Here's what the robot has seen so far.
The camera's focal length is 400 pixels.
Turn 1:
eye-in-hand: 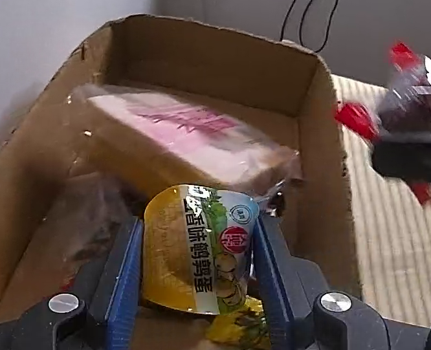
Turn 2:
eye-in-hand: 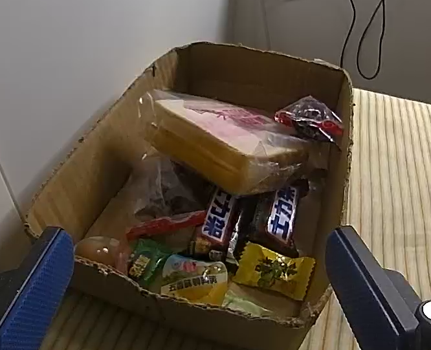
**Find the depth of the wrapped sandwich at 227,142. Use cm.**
25cm

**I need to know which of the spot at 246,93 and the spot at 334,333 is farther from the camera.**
the spot at 246,93

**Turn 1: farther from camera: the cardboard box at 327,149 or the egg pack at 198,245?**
the cardboard box

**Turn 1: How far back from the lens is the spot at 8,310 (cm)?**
18cm

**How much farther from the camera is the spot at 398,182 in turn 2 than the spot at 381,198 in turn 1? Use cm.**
4cm

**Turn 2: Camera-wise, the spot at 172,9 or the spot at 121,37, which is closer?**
the spot at 121,37

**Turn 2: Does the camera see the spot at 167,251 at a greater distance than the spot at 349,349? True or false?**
true

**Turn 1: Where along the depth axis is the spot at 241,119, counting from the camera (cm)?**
31cm

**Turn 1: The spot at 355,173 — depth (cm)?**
30cm

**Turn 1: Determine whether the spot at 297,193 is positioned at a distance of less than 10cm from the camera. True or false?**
false

